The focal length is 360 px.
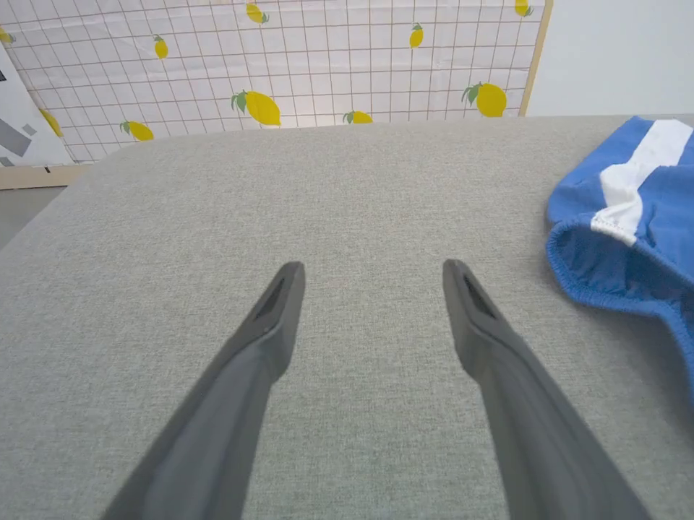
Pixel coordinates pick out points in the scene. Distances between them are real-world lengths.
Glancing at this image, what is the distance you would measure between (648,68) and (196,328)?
1404 mm

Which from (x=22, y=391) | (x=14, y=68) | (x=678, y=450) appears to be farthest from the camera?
(x=14, y=68)

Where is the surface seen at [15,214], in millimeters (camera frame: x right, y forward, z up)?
(-936, 980, 127)

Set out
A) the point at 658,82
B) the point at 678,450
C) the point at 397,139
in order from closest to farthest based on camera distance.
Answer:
the point at 678,450
the point at 397,139
the point at 658,82

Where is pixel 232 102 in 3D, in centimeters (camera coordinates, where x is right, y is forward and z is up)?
(-28.9, 87.8, 39.9)

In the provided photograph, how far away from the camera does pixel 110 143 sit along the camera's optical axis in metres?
0.942

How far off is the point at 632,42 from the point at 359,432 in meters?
1.319

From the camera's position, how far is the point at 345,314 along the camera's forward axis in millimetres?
212

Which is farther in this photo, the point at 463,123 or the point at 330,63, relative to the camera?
the point at 330,63

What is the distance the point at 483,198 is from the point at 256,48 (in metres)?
0.744

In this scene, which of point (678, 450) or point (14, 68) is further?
point (14, 68)

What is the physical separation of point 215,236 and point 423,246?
15.6 centimetres

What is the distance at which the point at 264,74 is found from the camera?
83.2 centimetres

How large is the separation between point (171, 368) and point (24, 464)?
0.254ft

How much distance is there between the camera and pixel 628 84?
3.312 ft

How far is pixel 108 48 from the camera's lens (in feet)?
2.569

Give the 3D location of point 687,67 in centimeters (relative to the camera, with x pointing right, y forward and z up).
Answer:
(104.1, 96.9, 58.9)

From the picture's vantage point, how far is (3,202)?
3.377ft

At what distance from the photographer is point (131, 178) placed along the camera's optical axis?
35.8cm

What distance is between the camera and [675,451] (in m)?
0.155

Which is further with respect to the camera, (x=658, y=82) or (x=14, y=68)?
(x=658, y=82)

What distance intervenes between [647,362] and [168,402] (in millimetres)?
254

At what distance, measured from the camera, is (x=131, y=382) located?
193 mm
